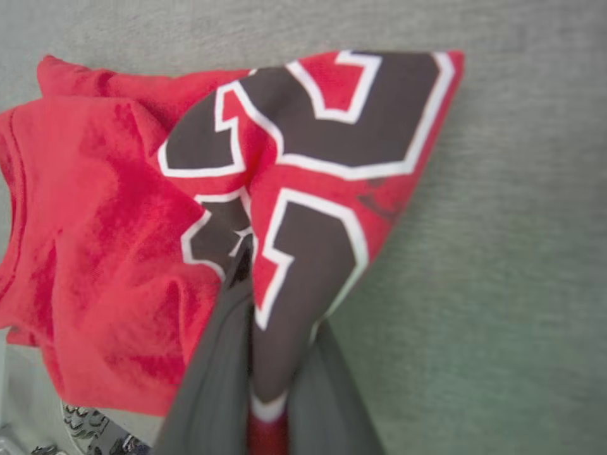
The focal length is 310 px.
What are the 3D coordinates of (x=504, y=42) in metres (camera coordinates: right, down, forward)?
(0.056, -0.052, 0.091)

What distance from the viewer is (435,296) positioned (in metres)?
0.102

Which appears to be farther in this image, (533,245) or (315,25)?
(315,25)

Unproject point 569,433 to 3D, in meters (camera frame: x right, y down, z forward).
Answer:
(0.074, 0.058, 0.090)

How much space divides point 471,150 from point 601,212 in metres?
0.034

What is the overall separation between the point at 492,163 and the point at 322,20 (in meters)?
0.077

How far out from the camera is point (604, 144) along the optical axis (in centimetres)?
8.3

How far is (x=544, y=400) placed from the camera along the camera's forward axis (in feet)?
0.303

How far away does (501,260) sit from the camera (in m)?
0.094

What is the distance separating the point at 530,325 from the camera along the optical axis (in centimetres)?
9.2

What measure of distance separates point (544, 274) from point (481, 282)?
0.015 meters

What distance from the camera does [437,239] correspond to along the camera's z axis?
10.0cm

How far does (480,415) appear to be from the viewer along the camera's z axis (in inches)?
3.92

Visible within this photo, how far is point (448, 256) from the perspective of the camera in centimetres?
9.9

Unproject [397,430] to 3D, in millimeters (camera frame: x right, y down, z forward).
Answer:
(33, 71, 111)

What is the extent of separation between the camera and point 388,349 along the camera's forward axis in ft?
0.360

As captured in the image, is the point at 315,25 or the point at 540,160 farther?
the point at 315,25

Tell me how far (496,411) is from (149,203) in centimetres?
12.8

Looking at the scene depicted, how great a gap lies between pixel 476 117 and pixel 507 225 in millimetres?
32
